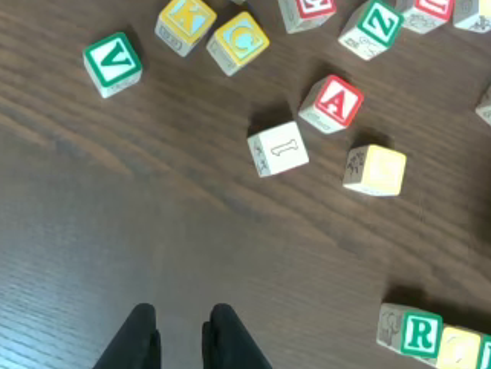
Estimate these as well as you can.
**If every pixel's y were replaced by height minus y, which side would the green-lettered cube at (110, 62) land on, right or left?
Options: right | left**
left

**Were this image turned on its side clockwise, would the green-lettered cube at (110, 62) be shown above or below the cream cube at (277, 149)?
Options: above | below**
above

